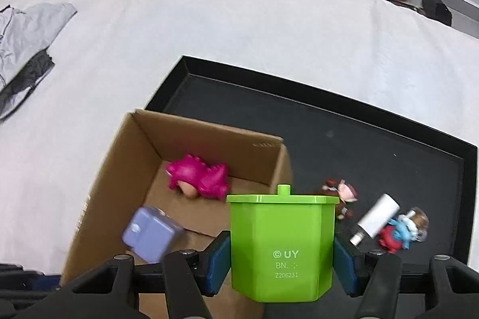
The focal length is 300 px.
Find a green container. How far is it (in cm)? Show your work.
Location: (282, 237)
Edge pixels: (231, 243), (333, 243)
Size in pixels = 333 - 231 = 102 px
Actual size: about 4.3 cm
Depth = focal length * actual size / size in pixels = 300 * 4.3 / 102 = 12.6 cm
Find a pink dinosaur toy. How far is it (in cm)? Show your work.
Location: (190, 174)
Edge pixels: (191, 198), (202, 161)
Size in pixels = sqrt((202 - 191)^2 + (198 - 161)^2) = 39 px
Actual size: about 3.9 cm
Depth = focal length * actual size / size in pixels = 300 * 3.9 / 39 = 30.0 cm
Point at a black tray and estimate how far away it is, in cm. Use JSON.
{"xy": [333, 136], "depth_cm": 35.5}
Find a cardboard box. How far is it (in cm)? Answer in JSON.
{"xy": [132, 177], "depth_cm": 27.2}
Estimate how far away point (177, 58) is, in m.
0.403
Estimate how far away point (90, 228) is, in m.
0.219
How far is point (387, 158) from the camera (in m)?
0.346
